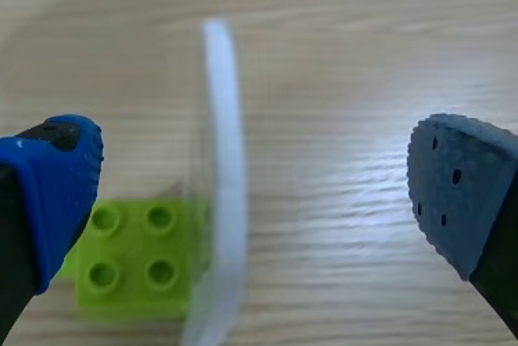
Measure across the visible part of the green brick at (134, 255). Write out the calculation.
Real size: about 3.3 cm
Edges: (134, 199), (134, 318)
Apparent size = 318 - 199 = 119 px
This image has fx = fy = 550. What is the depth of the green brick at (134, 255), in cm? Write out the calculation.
Depth = focal length * real size / apparent size = 550 * 3.3 / 119 = 15.3 cm
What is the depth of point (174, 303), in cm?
14.8
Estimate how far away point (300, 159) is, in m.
0.20
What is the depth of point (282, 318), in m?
0.17
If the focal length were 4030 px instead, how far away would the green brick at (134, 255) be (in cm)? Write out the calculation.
Depth = focal length * real size / apparent size = 4030 * 3.3 / 119 = 111.8 cm
